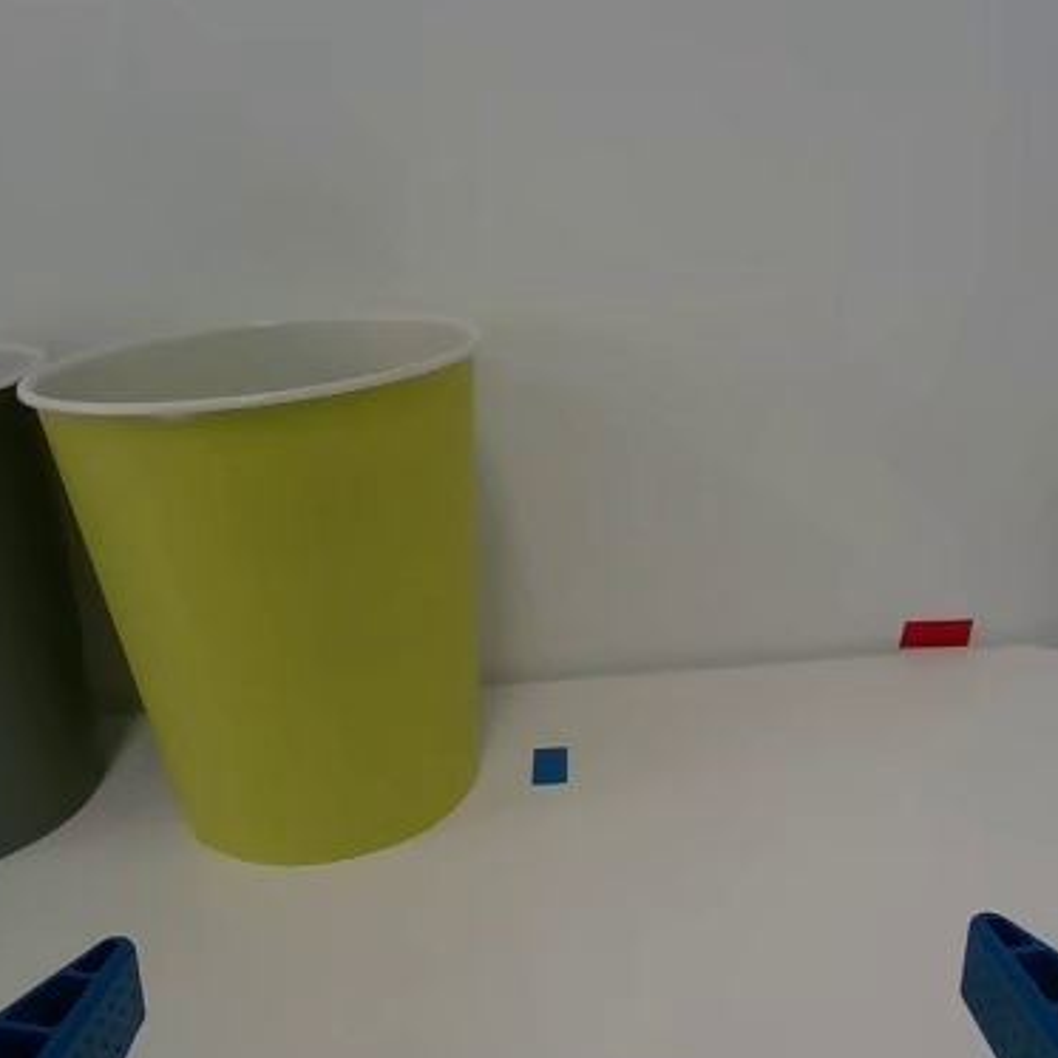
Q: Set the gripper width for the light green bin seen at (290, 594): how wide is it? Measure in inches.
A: It's about 7 in across.
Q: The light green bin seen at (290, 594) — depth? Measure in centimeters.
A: Maybe 47 cm.
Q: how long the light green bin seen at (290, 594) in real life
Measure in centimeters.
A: 28 cm, roughly.
